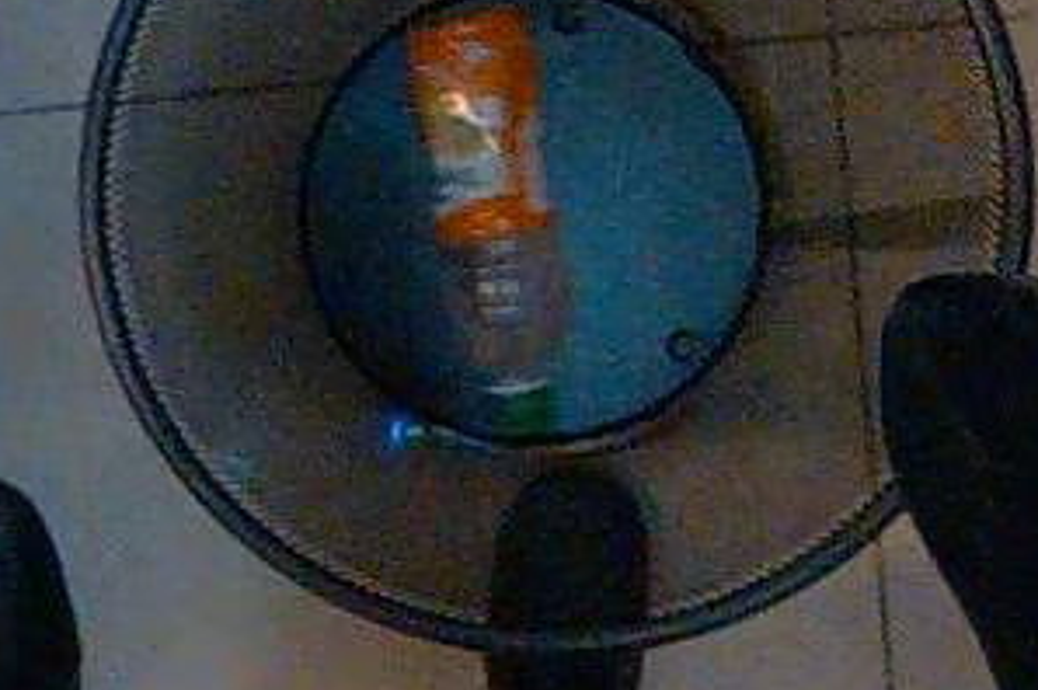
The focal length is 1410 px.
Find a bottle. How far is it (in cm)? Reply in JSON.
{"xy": [475, 60], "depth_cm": 59.2}
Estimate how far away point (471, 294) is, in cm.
59.5
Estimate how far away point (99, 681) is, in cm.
63.3
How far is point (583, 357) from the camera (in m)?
0.589
